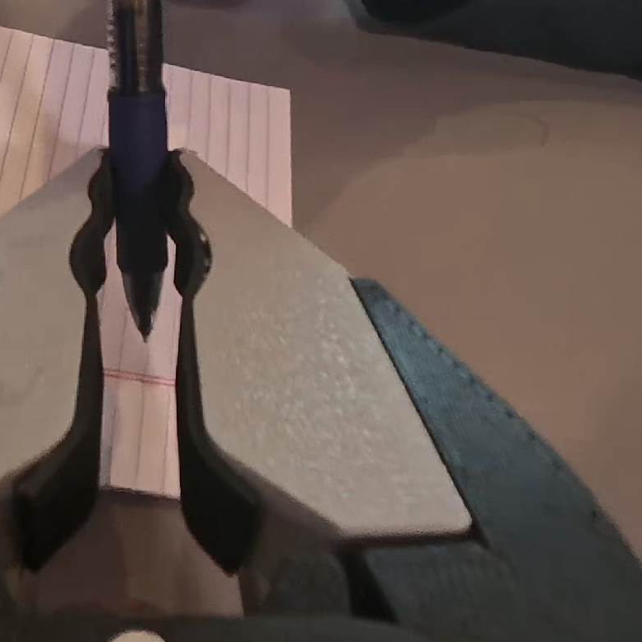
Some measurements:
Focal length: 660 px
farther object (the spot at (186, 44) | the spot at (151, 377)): the spot at (186, 44)
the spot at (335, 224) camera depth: 20.8 centimeters
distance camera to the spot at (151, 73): 11.2 centimeters
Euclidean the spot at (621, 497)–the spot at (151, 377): 13.4 centimeters
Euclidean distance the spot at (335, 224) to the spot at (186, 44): 7.8 centimeters
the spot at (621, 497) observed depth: 22.0 centimeters
